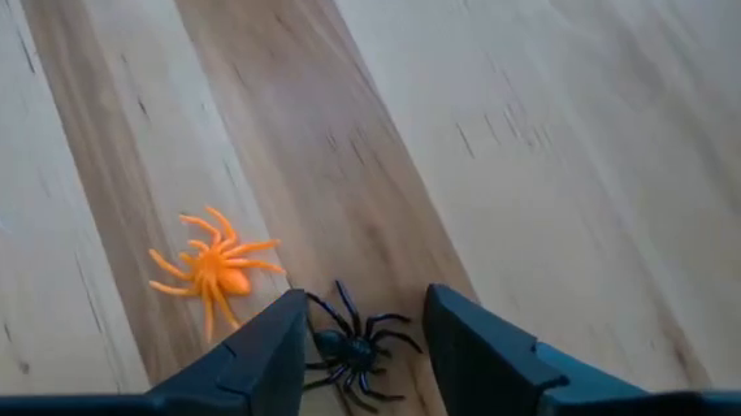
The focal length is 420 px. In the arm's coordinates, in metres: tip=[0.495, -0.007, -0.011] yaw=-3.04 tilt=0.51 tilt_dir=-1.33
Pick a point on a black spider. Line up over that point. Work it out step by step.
Black spider: pixel (356, 350)
Spot straight below the gripper: (373, 305)
Gap right in the image ≈ -0.004 m
Gap up in the image ≈ -0.011 m
Image right, in the arm's axes = (cos(yaw), sin(yaw)) = (cos(-3.04), sin(-3.04)) = (-0.995, -0.101)
Image up, in the arm's axes = (-sin(yaw), cos(yaw)) = (0.101, -0.995)
Move = gap right × image right + gap up × image up = -0.004 × (-0.995, -0.101) + (-0.011) × (0.101, -0.995) = (0.003, 0.011) m
Target = tip + move = (0.495, -0.007) + (0.003, 0.011) = (0.498, 0.004) m
Length of the move = √(0.003² + 0.011²) = 0.011 m
Lined up to begin with (within 0.02 m)? 0.011 < 0.02, so yes
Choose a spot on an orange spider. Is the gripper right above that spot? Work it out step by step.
Orange spider: pixel (215, 271)
Spot straight below the gripper: (373, 305)
Gap right in the image ≈ -0.039 m
Gap up in the image ≈ 0.009 m
Image right, in the arm's axes = (cos(yaw), sin(yaw)) = (cos(-3.04), sin(-3.04)) = (-0.995, -0.101)
Image up, in the arm's axes = (-sin(yaw), cos(yaw)) = (0.101, -0.995)
Move = gap right × image right + gap up × image up = -0.039 × (-0.995, -0.101) + 0.009 × (0.101, -0.995) = (0.040, -0.005) m
Target = tip + move = (0.495, -0.007) + (0.040, -0.005) = (0.535, -0.012) m
Length of the move = √(0.040² + (-0.005)²) = 0.040 m
Lined up (within 0.02 m)? 0.040 ≥ 0.02, so no
